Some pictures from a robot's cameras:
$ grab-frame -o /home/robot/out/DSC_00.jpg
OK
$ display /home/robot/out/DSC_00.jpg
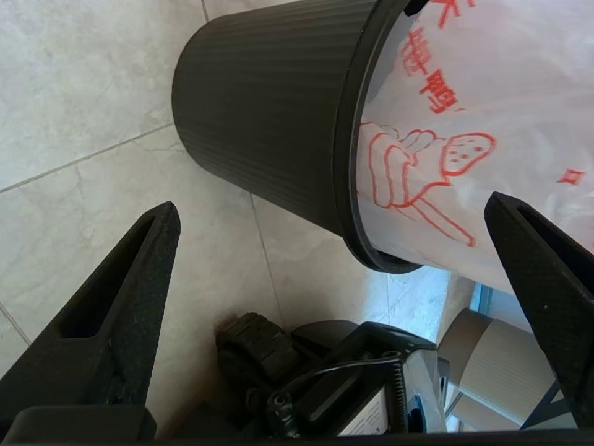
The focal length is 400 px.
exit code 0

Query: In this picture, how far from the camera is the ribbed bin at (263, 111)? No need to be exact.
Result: About 31 cm
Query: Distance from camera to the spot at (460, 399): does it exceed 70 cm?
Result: Yes
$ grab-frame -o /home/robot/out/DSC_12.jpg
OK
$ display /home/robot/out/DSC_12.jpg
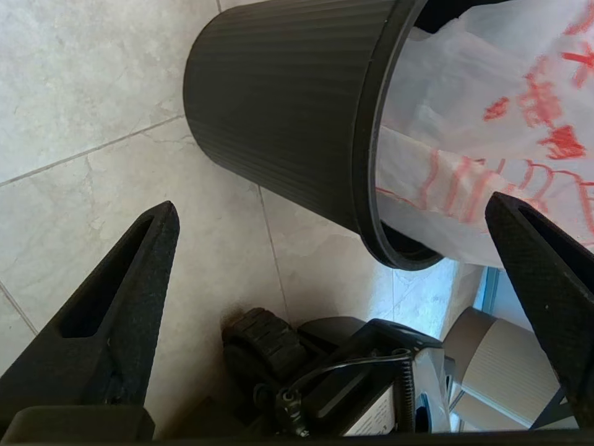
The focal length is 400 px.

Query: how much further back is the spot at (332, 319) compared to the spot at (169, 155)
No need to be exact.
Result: About 23 cm
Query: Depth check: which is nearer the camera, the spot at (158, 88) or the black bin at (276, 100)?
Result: The black bin at (276, 100)
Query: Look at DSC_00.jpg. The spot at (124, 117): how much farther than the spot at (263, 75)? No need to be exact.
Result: About 9 cm
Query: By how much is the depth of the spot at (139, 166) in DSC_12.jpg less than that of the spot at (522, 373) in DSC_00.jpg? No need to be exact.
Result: 67 cm
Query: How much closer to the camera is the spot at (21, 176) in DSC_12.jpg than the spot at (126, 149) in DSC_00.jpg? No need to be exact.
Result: 6 cm
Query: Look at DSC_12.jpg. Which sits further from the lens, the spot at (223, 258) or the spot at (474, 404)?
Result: The spot at (474, 404)
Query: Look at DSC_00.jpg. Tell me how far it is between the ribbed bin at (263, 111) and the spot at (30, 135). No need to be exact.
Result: About 21 cm
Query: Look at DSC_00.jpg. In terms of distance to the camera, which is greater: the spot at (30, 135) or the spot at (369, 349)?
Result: The spot at (369, 349)
